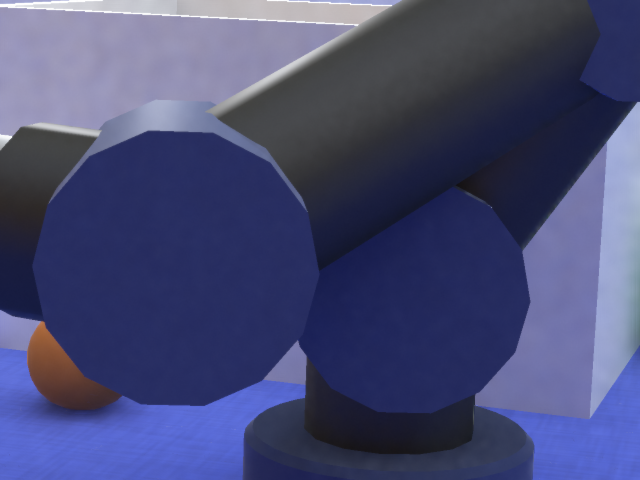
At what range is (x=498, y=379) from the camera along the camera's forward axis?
100.7cm

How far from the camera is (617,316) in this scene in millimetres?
1065

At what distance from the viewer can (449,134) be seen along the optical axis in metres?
0.717

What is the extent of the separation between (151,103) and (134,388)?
0.478ft

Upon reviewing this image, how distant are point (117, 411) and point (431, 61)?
1.151ft

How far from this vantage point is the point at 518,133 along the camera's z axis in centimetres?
74.7

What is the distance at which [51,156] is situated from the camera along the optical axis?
0.689 metres

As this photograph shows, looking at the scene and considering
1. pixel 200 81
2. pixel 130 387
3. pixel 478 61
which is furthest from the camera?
pixel 200 81

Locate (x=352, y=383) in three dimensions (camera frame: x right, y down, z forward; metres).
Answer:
(0.015, 0.065, 0.770)

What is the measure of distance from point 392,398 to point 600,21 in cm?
19.1

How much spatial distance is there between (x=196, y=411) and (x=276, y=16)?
0.437 metres

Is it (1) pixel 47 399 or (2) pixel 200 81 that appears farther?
(2) pixel 200 81

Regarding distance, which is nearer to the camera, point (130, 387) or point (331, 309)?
point (130, 387)

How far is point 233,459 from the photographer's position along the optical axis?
89.4 centimetres

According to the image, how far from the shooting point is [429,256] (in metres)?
0.762

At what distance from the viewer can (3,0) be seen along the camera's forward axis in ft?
15.969

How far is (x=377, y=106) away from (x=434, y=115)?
0.086ft

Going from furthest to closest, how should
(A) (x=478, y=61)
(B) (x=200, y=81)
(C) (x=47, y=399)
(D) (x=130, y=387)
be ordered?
(B) (x=200, y=81) → (C) (x=47, y=399) → (A) (x=478, y=61) → (D) (x=130, y=387)

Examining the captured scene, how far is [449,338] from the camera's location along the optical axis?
2.523 ft

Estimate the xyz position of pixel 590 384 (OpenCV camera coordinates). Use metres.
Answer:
(0.157, 0.084, 0.989)

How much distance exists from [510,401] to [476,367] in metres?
0.241

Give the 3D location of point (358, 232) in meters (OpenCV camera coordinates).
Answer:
(0.016, -0.003, 0.711)
